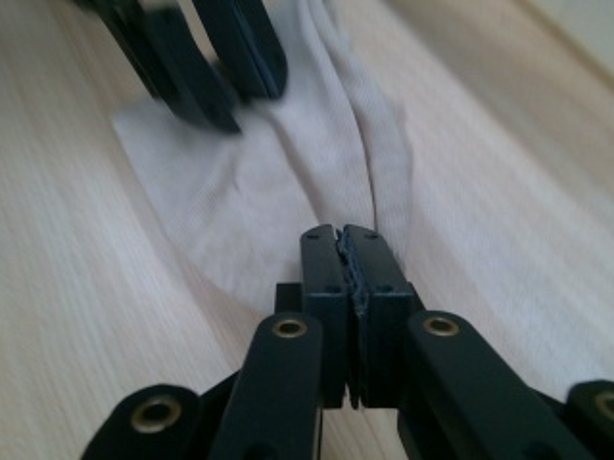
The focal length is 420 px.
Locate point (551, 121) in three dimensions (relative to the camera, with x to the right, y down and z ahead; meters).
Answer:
(0.084, -0.037, 0.144)

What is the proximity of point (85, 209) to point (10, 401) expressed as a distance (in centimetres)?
6.4

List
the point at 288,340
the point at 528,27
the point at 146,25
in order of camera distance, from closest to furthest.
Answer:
the point at 288,340 → the point at 146,25 → the point at 528,27

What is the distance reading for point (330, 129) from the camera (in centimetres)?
12.4

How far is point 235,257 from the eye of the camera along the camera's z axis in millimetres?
118

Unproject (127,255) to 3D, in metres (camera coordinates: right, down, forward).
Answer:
(-0.060, 0.009, 0.138)

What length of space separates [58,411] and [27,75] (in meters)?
0.133

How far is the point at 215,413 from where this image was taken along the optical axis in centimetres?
5.9

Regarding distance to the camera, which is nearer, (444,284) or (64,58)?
(444,284)

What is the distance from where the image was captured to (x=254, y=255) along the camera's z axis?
0.386ft

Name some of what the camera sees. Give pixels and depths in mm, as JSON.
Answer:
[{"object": "sock", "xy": [281, 181], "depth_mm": 124}]

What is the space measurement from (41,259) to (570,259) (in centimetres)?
17.1

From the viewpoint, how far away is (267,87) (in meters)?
0.124

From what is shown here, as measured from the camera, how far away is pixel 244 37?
0.120 meters

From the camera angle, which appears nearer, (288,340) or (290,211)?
(288,340)

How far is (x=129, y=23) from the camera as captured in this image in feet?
0.333

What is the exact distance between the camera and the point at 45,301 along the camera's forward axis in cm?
13.4

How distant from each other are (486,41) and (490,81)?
0.061ft
